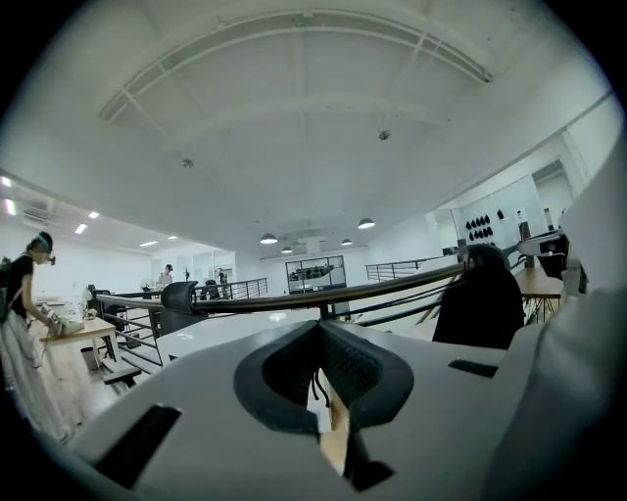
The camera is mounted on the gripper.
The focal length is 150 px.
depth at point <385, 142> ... 243.9 centimetres
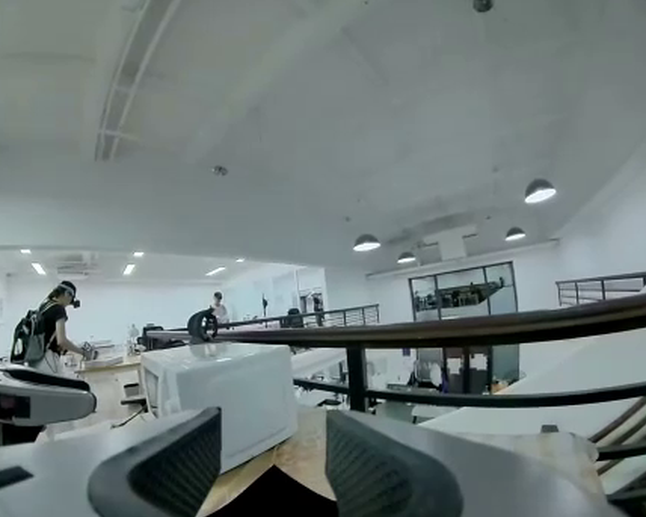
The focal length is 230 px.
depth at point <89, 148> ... 178.9 centimetres
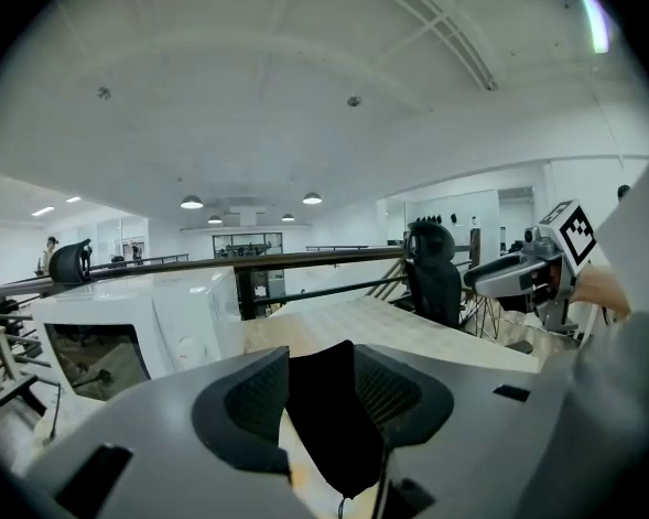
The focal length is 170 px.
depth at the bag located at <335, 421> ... 21.8 centimetres
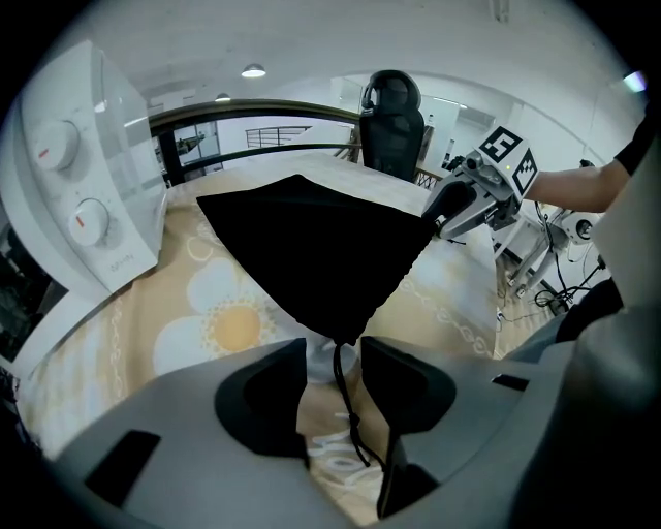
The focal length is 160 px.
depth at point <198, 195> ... 28.5 centimetres
